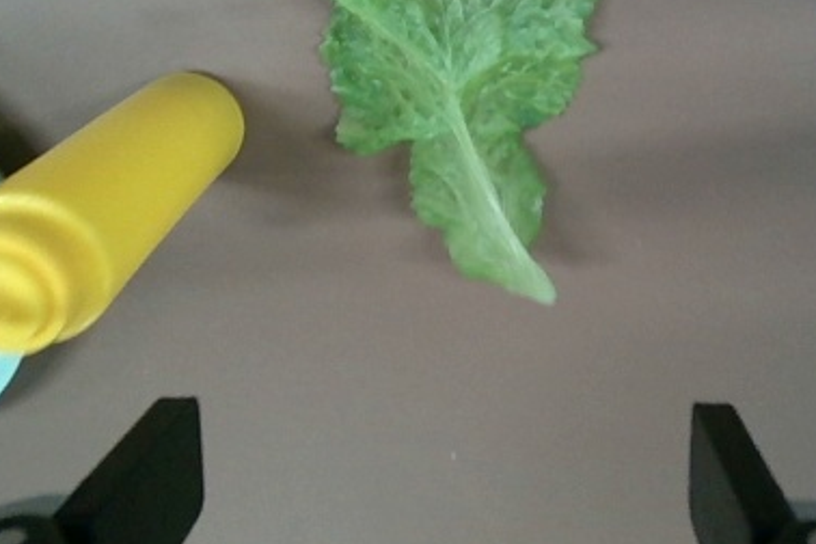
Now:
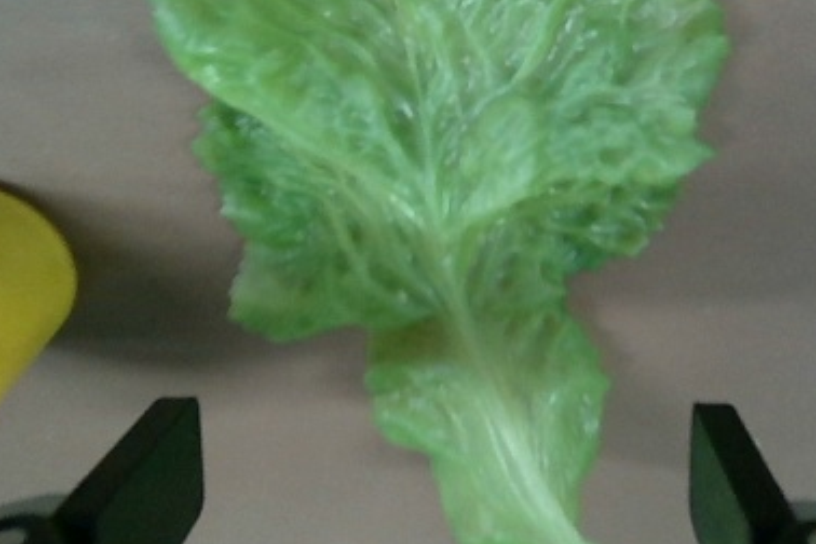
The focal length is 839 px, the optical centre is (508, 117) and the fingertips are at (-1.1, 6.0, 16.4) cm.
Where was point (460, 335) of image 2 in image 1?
[464, 143]
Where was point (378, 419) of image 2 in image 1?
[416, 204]
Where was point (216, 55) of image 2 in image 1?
out of view
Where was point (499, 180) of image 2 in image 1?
[483, 54]
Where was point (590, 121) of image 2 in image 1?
[529, 26]
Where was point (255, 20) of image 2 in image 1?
out of view
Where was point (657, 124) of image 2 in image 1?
[564, 28]
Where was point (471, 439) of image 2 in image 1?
[468, 206]
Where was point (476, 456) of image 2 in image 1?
[471, 215]
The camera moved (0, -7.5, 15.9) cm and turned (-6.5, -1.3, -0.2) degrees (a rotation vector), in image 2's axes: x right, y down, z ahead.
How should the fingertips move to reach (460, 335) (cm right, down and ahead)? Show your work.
Match in image 1: (464, 143)
Lens distortion: small
Corrected for the turn = (464, 143) rotated by (6.5, 1.3, 0.2) degrees = (483, 48)
Shift in y = 48 − 335 = -287 px
Pixels from centre = 48 − 117 = -69 px
Depth = (focal length × move down − pixels from centre × move ahead) / shift = (839 × (-7.5) − (-69) × 15.9) / (-287) = (-6292.5 − (-1097.1)) / (-287) = -5195.4 / (-287) = 18.1 cm
Right of the camera = (x − centre x) × depth / focal length = (460 − 508) × 18.1 / 839 = -1.0 cm
Down from the camera = (y − centre y) × depth / focal length = (335 − 117) × 18.1 / 839 = 4.7 cm
From the fingertips = (right, down, depth) − fingertips = (-1.0, 4.7, 18.1) − (-1.1, 6.0, 16.4) = (0.1, -1.3, 1.7) cm
Between the fingers? no
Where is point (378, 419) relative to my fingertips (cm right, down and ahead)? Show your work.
Match in image 1: (416, 204)
Lens distortion: small
Corrected for the turn = (416, 204) rotated by (6.5, 1.3, 0.2) degrees = (436, 108)
Shift in y = 108 − 419 = -311 px
Pixels from centre = 108 − 117 = -9 px
Depth = (focal length × move down − pixels from centre × move ahead) / shift = (839 × (-7.5) − (-9) × 15.9) / (-311) = (-6292.5 − (-143.1)) / (-311) = -6149.4 / (-311) = 19.8 cm
Right of the camera = (x − centre x) × depth / focal length = (378 − 508) × 19.8 / 839 = -3.1 cm
Down from the camera = (y − centre y) × depth / focal length = (419 − 117) × 19.8 / 839 = 7.1 cm
From the fingertips = (right, down, depth) − fingertips = (-3.1, 7.1, 19.8) − (-1.1, 6.0, 16.4) = (-2.0, 1.1, 3.4) cm
Between the fingers? no
